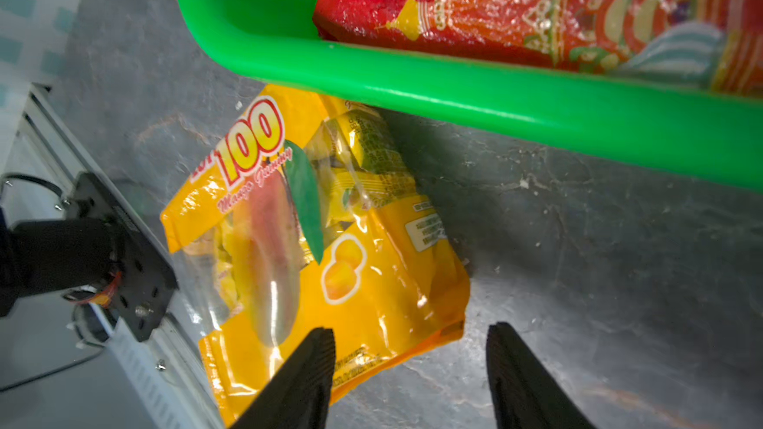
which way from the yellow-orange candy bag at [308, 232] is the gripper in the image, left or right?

right

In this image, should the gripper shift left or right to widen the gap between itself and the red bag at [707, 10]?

left

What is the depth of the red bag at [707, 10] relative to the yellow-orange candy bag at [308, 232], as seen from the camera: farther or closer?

closer

